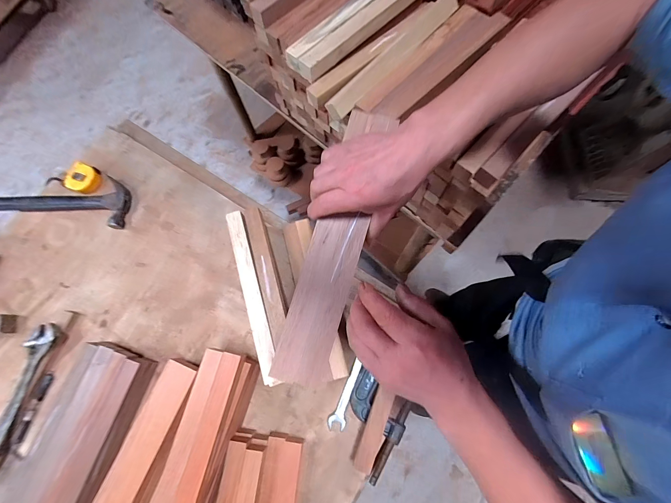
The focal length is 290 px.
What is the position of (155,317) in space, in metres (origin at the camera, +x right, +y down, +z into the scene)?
(-0.379, 0.140, 0.609)

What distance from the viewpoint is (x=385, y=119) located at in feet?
1.169

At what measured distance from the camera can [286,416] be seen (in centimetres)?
54.1

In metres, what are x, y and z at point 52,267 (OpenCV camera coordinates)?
(-0.630, 0.035, 0.645)

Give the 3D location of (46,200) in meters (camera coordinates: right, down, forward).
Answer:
(-0.675, -0.119, 0.677)

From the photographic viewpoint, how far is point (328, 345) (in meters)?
0.324

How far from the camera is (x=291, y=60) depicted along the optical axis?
511 mm

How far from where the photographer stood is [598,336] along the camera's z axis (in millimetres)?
246

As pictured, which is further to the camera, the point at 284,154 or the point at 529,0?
the point at 284,154

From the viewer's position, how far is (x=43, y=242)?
2.165 feet

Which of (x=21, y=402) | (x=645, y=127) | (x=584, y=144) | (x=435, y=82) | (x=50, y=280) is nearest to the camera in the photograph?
(x=435, y=82)

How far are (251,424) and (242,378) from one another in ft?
0.397

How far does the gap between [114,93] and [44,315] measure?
1.722m

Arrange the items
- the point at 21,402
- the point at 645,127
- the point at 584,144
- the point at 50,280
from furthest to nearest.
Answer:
1. the point at 584,144
2. the point at 645,127
3. the point at 50,280
4. the point at 21,402

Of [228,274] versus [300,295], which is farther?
[228,274]

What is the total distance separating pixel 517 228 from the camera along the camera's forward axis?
141.2cm

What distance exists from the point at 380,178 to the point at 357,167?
2.7cm

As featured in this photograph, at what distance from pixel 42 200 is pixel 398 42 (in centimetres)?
85.5

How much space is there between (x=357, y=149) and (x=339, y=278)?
14.2 cm

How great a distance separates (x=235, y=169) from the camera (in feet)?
5.006

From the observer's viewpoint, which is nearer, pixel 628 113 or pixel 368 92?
pixel 368 92

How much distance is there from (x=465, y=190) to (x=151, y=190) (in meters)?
0.683

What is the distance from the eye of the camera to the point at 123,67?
1.785 meters
